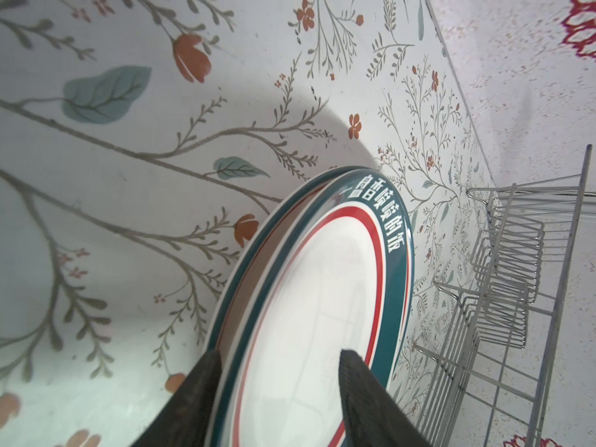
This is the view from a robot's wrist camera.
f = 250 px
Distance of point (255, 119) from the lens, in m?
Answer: Looks like 0.123 m.
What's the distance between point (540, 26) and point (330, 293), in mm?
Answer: Roughly 354 mm in a straight line.
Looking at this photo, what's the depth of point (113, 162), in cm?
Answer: 8.5 cm, roughly.
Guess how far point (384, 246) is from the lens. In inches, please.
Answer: Somewhere near 7.5 in.
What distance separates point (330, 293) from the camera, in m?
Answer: Depth: 0.168 m.
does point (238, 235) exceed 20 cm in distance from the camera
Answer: no
